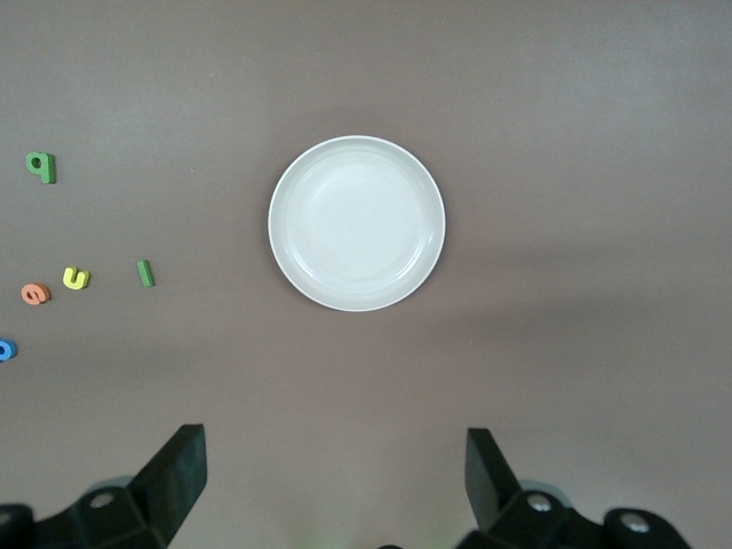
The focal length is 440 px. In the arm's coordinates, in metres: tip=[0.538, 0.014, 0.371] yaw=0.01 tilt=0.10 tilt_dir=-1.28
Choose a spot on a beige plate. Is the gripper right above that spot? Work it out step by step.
Beige plate: pixel (356, 223)
Going straight down, the gripper lands at: (347, 260)
Error right in the image ≈ 0.010 m
Error up in the image ≈ 0.043 m
Image right, in the arm's axes = (cos(yaw), sin(yaw)) = (cos(0.01), sin(0.01)) = (1.000, 0.010)
Image up, in the arm's axes = (-sin(yaw), cos(yaw)) = (-0.010, 1.000)
Move = error right × image right + error up × image up = 0.010 × (1.000, 0.010) + 0.043 × (-0.010, 1.000) = (0.010, 0.043) m
New position = tip + move = (0.538, 0.014) + (0.010, 0.043) = (0.548, 0.057) m
Length of the move = √(0.010² + 0.043²) = 0.044 m
Lined up (within 0.02 m)? 0.044 ≥ 0.02, so no
